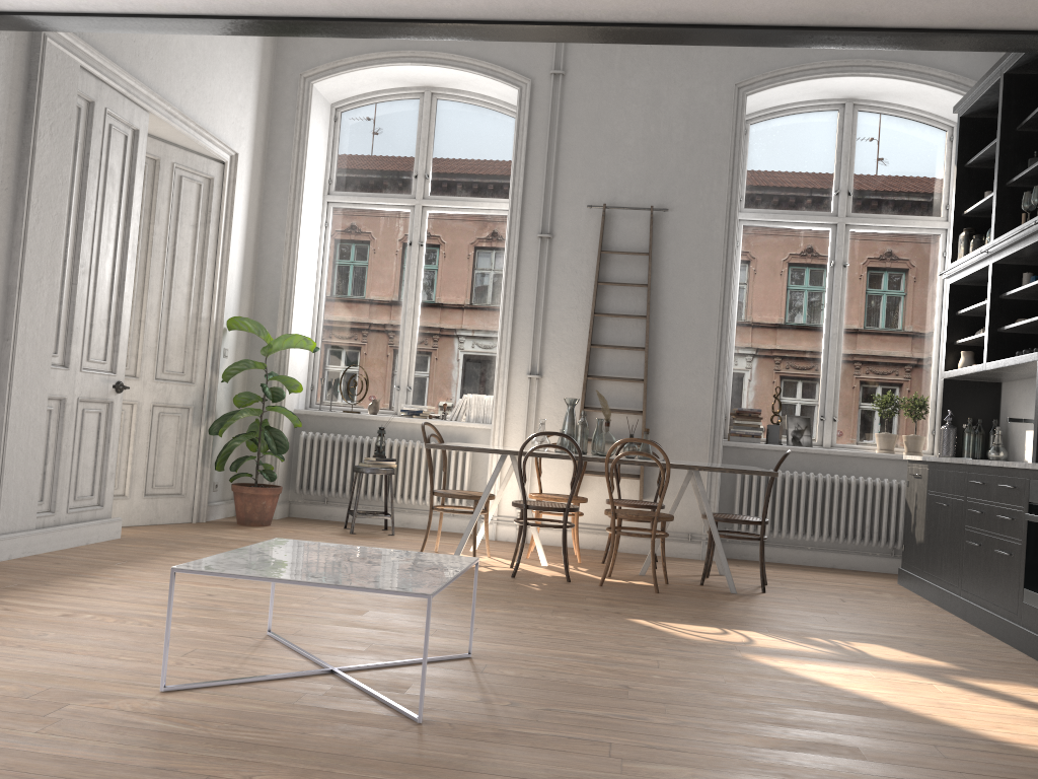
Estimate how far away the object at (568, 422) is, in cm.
633.7
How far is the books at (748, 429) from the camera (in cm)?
747.1
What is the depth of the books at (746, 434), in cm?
745.5
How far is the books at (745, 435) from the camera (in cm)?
745.4
